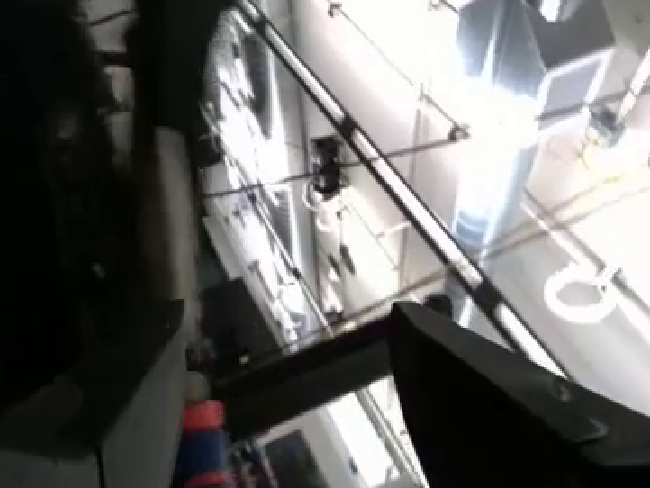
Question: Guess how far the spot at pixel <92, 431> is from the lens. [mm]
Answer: 59 mm.

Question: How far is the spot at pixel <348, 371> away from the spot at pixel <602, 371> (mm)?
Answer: 2435 mm.

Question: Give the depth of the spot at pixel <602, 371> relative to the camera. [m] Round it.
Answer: 3.32 m.

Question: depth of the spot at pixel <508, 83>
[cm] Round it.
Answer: 247 cm.

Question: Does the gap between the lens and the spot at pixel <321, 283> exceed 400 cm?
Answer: Yes.

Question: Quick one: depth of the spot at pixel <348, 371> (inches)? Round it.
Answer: 53 in.

